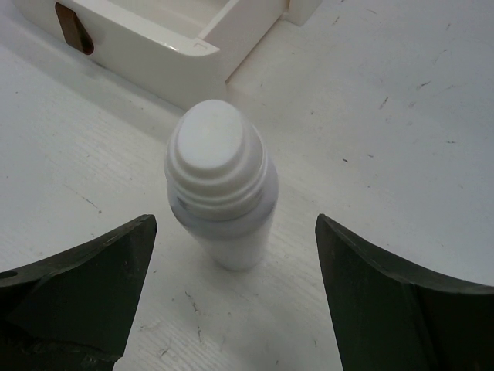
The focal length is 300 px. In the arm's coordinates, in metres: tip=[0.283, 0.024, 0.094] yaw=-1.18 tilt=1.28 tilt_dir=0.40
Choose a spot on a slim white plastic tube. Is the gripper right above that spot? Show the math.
Slim white plastic tube: pixel (220, 170)
Going straight down, the gripper lands at: (234, 223)
Offset right in the picture ≈ 0.000 m
Offset up in the picture ≈ -0.008 m (as if seen from straight overhead; perspective puts the point's pixel above the landing spot)
Picture right, in the arm's axes = (cos(yaw), sin(yaw)) = (cos(-1.18), sin(-1.18)) = (0.381, -0.925)
Picture up, in the arm's axes = (-sin(yaw), cos(yaw)) = (0.925, 0.381)
Move = offset right * picture right + offset up * picture up = 0.000 * (0.381, -0.925) + (-0.008) * (0.925, 0.381) = (-0.007, -0.003) m
Goal = tip + move = (0.283, 0.024) + (-0.007, -0.003) = (0.276, 0.021) m
Length of the move = sqrt((-0.007)^2 + (-0.003)^2) = 0.008 m
Lined up (within 0.02 m)? 0.008 < 0.02, so yes
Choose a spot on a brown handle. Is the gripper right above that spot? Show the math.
Brown handle: pixel (76, 35)
Going straight down, the gripper lands at: (234, 223)
Offset right in the picture ≈ -0.134 m
Offset up in the picture ≈ 0.165 m
Picture right, in the arm's axes = (cos(yaw), sin(yaw)) = (cos(-1.18), sin(-1.18)) = (0.381, -0.925)
Picture up, in the arm's axes = (-sin(yaw), cos(yaw)) = (0.925, 0.381)
Move = offset right * picture right + offset up * picture up = -0.134 * (0.381, -0.925) + 0.165 * (0.925, 0.381) = (0.102, 0.187) m
Goal = tip + move = (0.283, 0.024) + (0.102, 0.187) = (0.385, 0.211) m
Length of the move = sqrt(0.102^2 + 0.187^2) = 0.213 m
Lined up (within 0.02 m)? 0.213 >= 0.02, so no
